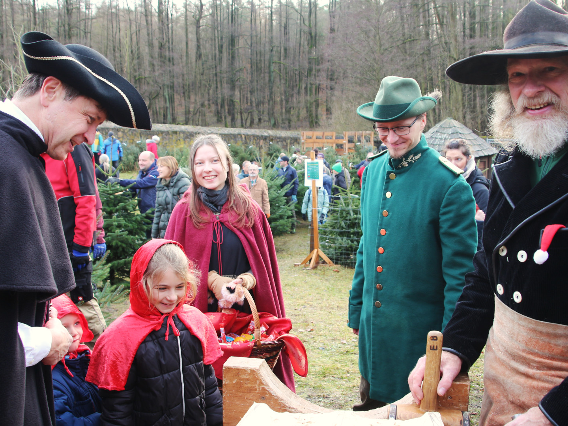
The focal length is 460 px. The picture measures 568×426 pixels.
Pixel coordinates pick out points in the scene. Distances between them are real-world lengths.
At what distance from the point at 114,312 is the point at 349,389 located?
3484 millimetres

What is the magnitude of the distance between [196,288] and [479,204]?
11.9ft

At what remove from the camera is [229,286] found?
3.18m

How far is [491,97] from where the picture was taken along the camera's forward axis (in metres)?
2.24

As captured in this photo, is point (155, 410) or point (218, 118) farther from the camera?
point (218, 118)

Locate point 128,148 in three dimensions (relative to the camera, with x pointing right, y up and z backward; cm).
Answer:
(-669, 279, -2004)

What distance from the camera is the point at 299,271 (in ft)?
29.2

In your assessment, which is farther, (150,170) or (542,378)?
(150,170)

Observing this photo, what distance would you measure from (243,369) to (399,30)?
26618 mm

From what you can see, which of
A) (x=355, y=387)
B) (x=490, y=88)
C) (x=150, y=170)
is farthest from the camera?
(x=490, y=88)

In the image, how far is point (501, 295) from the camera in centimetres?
155

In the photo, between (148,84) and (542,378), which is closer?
(542,378)

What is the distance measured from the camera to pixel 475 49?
22.6 metres

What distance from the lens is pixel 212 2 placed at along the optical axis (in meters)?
36.1

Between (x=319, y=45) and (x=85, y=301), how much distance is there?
3754 cm

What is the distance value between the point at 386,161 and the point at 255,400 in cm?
193

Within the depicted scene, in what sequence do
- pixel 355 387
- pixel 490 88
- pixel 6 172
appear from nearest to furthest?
pixel 6 172 < pixel 355 387 < pixel 490 88

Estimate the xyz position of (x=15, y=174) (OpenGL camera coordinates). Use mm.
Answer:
(-772, 111, -1346)

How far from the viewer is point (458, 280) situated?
2.39 metres

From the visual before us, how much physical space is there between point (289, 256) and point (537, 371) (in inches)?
353

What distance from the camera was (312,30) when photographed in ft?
127

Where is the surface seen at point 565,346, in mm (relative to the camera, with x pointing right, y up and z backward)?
(833, -396, -1358)

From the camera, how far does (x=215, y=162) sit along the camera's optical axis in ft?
11.1
